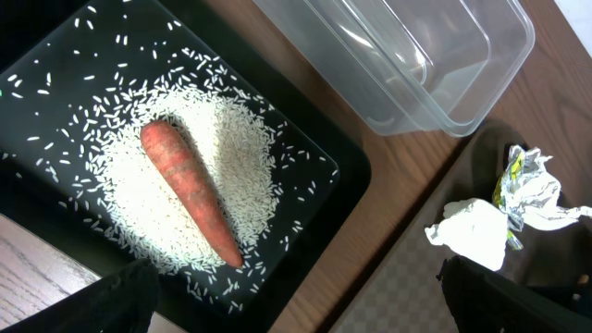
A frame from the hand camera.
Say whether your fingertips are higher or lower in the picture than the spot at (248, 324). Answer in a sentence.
In the picture, the fingertips appear higher than the spot at (248, 324).

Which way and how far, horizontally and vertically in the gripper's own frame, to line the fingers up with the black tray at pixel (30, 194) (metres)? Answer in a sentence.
Move the gripper 0.187 m to the left and 0.037 m down.

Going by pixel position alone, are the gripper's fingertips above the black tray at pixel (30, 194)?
No.

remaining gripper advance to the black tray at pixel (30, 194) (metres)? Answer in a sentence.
The approach-axis offset between the TCP and the black tray at pixel (30, 194) is 0.107 m.

